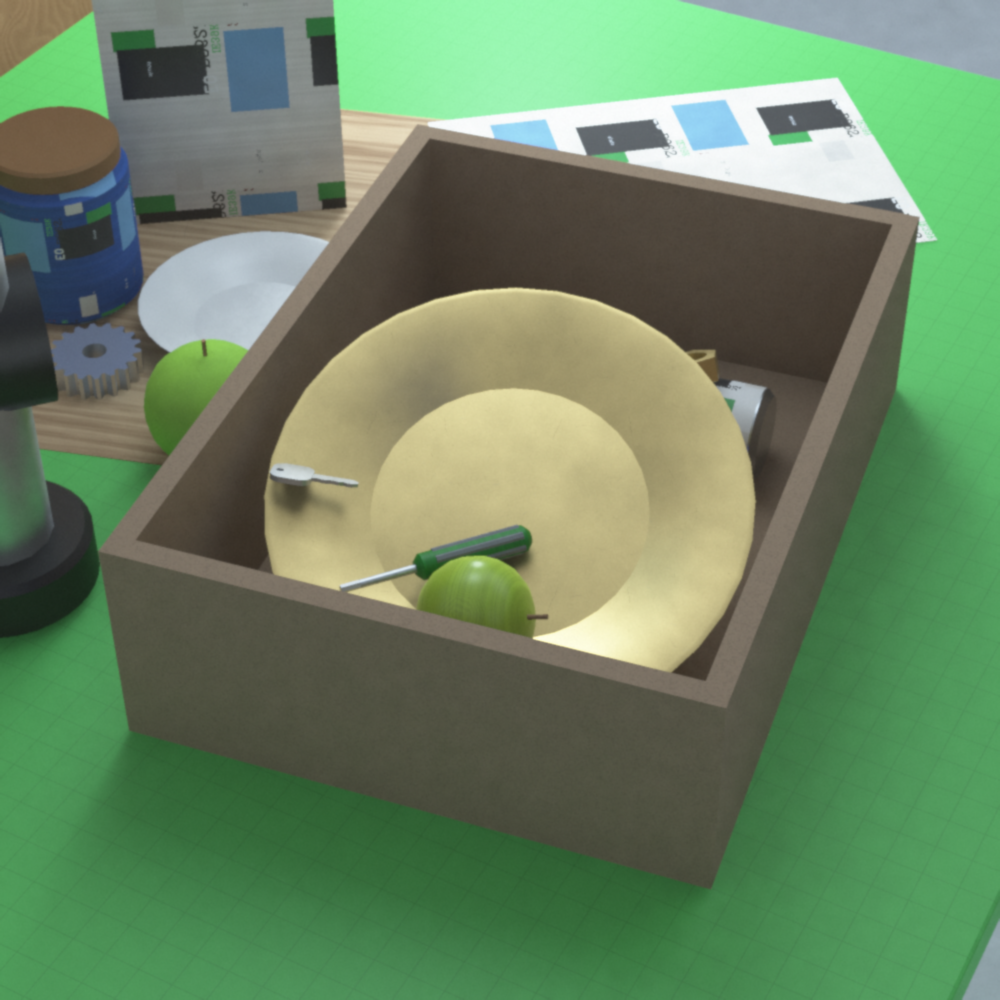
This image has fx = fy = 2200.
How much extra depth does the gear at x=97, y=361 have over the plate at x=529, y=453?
0.17 m farther.

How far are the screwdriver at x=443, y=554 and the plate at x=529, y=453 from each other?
About 0.08 m apart.

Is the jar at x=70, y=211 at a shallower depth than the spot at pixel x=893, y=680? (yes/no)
no

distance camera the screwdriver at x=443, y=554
1.08 m or so.

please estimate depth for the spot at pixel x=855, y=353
The camera is 1.13 m from the spot at pixel x=855, y=353.

